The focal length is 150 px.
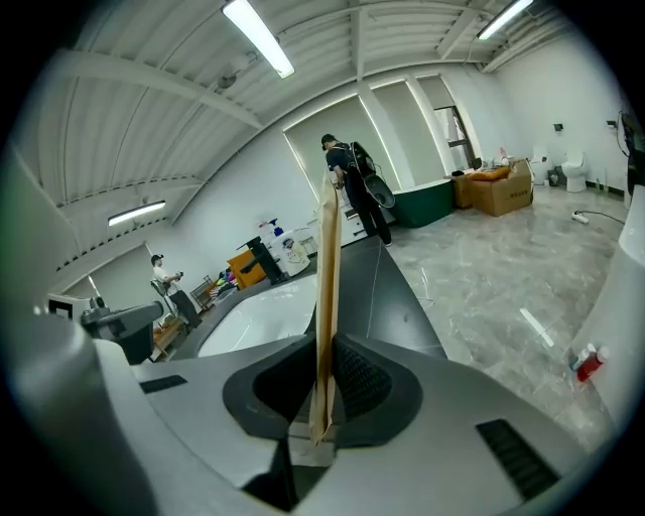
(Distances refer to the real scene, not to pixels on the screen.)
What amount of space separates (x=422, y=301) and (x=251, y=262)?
1198mm

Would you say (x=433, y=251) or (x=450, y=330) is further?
(x=433, y=251)

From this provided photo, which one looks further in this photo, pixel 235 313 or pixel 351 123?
pixel 351 123

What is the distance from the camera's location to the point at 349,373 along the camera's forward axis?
0.08 m

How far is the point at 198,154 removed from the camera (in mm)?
1954

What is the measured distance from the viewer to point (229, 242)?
3.30 meters

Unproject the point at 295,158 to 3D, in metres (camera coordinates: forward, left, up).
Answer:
(2.516, 0.556, 1.868)

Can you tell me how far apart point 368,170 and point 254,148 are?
7.668ft

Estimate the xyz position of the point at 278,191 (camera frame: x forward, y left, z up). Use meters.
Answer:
(2.777, 0.922, 1.311)

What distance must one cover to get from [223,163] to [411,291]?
12.224 feet

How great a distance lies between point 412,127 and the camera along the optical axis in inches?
79.61

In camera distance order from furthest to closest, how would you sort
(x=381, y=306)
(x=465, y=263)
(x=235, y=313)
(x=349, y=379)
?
1. (x=465, y=263)
2. (x=235, y=313)
3. (x=381, y=306)
4. (x=349, y=379)

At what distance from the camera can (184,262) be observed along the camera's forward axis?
372.0 centimetres

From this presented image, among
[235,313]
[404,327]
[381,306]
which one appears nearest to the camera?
[404,327]

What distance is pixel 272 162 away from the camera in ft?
8.41

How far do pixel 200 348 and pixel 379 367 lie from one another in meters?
0.57

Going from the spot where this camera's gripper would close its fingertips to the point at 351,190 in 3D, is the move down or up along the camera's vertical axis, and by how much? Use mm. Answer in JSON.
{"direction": "up", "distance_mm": 945}

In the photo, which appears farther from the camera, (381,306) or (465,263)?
(465,263)

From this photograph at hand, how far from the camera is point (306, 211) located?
2.88 meters

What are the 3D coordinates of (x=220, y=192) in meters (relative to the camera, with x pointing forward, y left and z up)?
(2.847, 2.353, 1.469)

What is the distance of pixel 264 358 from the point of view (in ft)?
0.25

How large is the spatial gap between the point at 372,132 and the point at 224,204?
3.37m

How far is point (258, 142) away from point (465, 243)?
3677mm

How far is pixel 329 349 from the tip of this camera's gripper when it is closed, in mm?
17

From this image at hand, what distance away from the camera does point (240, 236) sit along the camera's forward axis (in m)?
3.21

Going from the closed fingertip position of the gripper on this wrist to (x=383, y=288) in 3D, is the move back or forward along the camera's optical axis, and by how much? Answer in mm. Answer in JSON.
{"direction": "forward", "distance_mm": 161}

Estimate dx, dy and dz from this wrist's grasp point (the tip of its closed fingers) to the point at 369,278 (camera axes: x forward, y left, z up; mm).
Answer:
(211, -101, 10)
